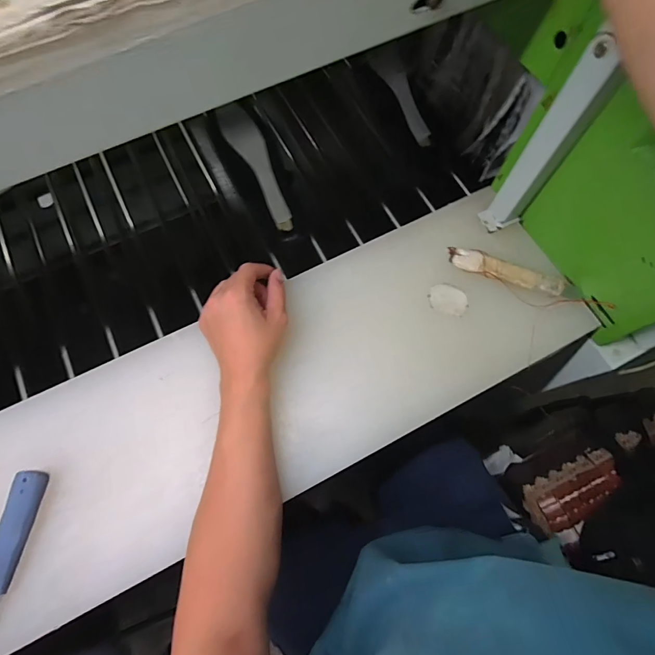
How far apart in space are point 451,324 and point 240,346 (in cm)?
25.7

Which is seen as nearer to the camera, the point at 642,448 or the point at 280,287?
the point at 280,287

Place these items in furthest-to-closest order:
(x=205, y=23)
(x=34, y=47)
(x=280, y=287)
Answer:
(x=280, y=287) > (x=205, y=23) > (x=34, y=47)

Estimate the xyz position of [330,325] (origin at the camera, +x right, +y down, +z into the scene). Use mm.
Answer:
(3, -2, 477)

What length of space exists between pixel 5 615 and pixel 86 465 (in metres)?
0.149

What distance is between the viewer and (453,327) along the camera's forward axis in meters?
0.483

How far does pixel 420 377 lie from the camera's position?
47.0 cm

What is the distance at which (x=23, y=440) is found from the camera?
46.2 cm

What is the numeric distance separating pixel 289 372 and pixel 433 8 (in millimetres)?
360

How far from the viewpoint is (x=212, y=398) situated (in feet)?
1.493

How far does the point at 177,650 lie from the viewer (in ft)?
1.059

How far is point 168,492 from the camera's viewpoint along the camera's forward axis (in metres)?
0.419

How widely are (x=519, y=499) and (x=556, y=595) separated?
19.17 inches

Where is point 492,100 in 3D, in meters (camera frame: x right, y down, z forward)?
(0.213, -0.293, 0.501)

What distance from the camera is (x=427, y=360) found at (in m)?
0.474

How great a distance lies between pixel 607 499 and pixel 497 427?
287mm

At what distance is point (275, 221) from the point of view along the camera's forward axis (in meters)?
0.564

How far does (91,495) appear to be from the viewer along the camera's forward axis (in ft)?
1.414

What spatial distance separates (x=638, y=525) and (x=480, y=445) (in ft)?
1.083

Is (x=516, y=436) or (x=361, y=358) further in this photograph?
(x=516, y=436)

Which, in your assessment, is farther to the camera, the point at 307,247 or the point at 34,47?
the point at 307,247

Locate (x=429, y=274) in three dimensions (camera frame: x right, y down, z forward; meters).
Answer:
(0.132, -0.068, 0.501)

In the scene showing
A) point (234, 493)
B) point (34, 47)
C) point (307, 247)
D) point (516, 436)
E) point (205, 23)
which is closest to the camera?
point (34, 47)
